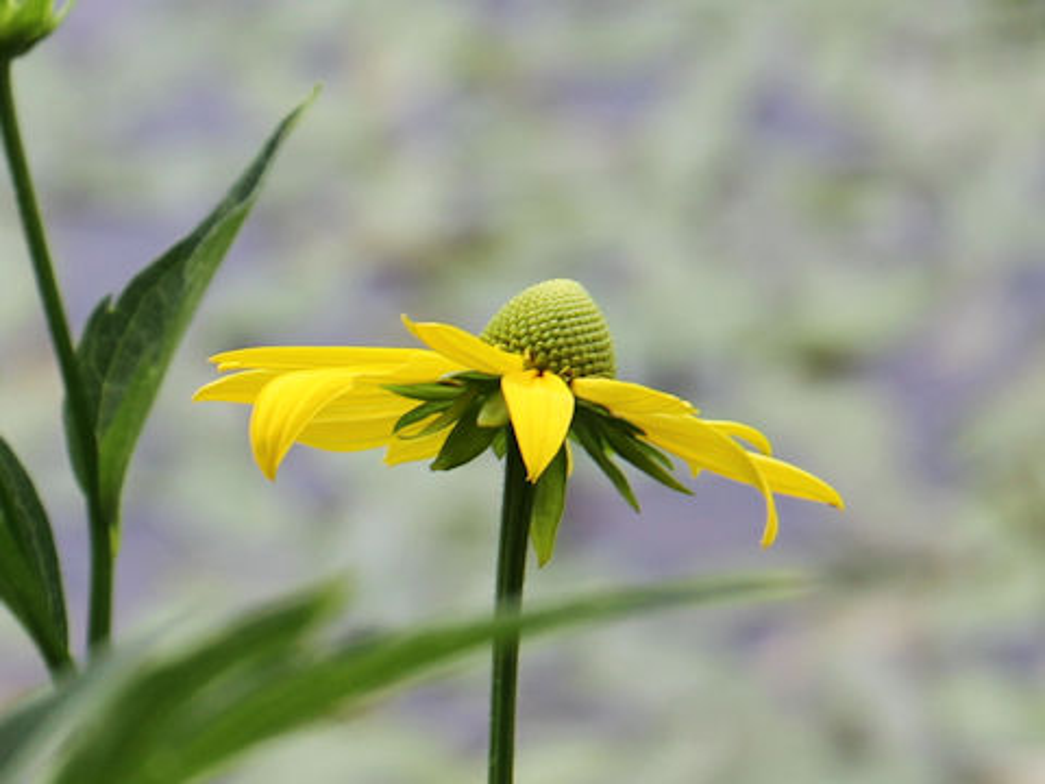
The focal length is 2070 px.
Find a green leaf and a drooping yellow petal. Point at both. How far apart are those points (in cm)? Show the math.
Green leaf: at (157, 325), depth ≈ 29.0 cm
Drooping yellow petal: at (314, 358), depth ≈ 28.5 cm
Gap in the image plane ≈ 2.3 cm
Depth gap = 29.0 - 28.5 = 0.5 cm
Total distance = √(gap in the image plane² + depth gap²) = √(2.3² + 0.5²) = 2.4 cm
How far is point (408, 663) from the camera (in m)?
0.191
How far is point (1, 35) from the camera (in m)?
0.272
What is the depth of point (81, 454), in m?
0.284
